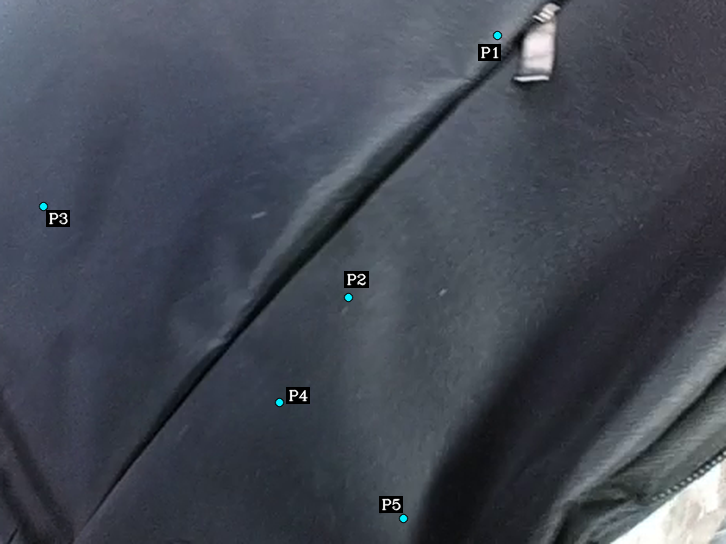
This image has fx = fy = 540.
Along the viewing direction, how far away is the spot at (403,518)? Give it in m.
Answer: 0.118 metres
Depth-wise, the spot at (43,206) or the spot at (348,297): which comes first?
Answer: The spot at (348,297)
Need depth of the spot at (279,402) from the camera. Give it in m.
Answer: 0.145 metres
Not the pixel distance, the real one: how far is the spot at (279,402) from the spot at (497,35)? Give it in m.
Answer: 0.123 metres
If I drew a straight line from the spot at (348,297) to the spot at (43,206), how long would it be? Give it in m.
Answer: 0.142 metres
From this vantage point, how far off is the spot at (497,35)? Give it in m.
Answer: 0.145 metres
